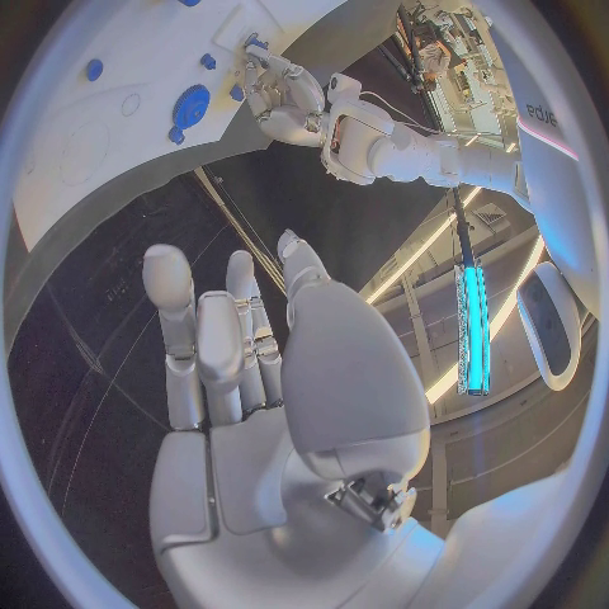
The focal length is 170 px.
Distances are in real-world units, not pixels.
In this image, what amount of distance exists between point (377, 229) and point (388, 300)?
229.2 centimetres

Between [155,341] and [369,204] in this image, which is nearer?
[155,341]

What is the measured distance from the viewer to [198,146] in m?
0.261

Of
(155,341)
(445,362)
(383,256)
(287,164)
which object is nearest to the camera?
(155,341)

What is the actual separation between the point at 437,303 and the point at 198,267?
330.3cm

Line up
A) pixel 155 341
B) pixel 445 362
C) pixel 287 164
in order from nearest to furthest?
pixel 155 341, pixel 287 164, pixel 445 362

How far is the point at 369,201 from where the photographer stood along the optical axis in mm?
1168

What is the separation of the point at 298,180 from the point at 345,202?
373mm

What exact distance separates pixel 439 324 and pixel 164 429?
327.6 cm

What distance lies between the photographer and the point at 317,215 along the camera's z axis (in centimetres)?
120.1

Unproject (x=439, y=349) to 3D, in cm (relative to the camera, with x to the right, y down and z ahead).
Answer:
(224.9, 57.7, 214.6)

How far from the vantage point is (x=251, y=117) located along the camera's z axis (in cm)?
32.6

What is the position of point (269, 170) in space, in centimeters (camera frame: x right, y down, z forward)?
(-20.0, -73.3, 102.0)

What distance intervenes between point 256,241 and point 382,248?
3.468ft

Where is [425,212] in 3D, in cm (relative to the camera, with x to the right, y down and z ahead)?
(113.6, -66.1, 119.7)

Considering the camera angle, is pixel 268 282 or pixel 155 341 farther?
pixel 268 282

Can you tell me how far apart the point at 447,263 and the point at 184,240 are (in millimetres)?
3989

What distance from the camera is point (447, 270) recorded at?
8.294ft

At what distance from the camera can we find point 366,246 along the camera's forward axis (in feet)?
4.429

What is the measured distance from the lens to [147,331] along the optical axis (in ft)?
1.764

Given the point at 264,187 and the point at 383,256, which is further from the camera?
the point at 383,256

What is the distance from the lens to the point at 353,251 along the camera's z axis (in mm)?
1364

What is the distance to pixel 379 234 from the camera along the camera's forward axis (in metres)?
1.299
